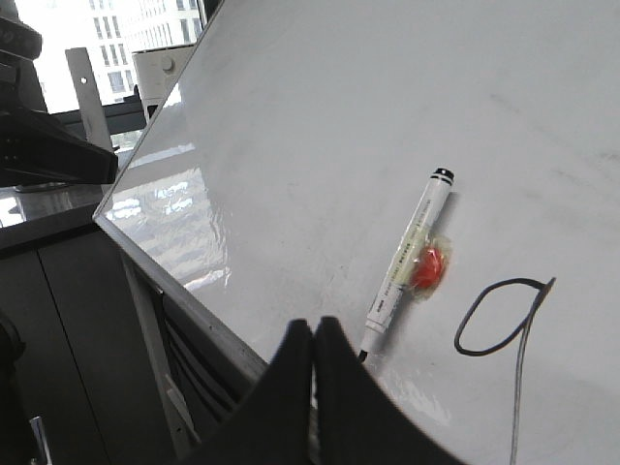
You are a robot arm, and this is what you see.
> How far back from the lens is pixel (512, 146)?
0.317 meters
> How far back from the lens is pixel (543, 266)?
0.267 meters
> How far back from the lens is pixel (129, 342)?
1.088 meters
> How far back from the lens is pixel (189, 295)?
0.522 meters
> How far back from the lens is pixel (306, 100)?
0.541 meters
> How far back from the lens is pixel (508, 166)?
0.313 meters
